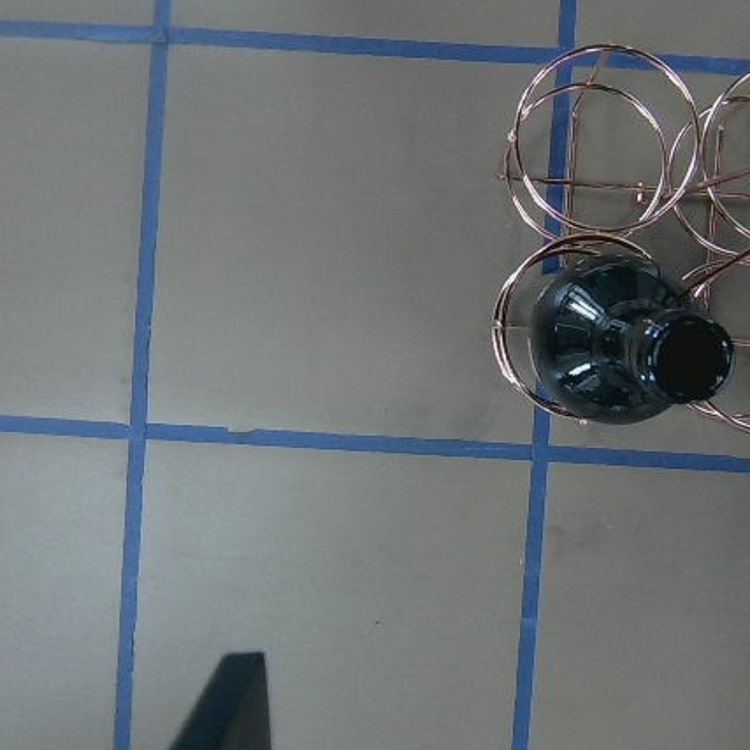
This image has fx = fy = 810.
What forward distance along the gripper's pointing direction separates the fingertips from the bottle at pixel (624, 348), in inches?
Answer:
4.9 in
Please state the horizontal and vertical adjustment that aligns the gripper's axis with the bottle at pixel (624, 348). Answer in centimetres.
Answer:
4.7 cm to the right and 5.3 cm up
